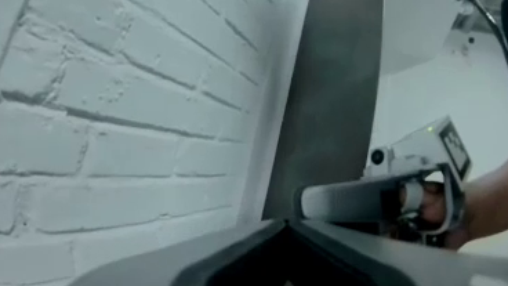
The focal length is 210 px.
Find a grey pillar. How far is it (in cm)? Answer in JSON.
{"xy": [331, 44], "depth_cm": 50.0}
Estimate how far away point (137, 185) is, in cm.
22.3
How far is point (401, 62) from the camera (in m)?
3.239
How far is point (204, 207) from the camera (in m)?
0.334
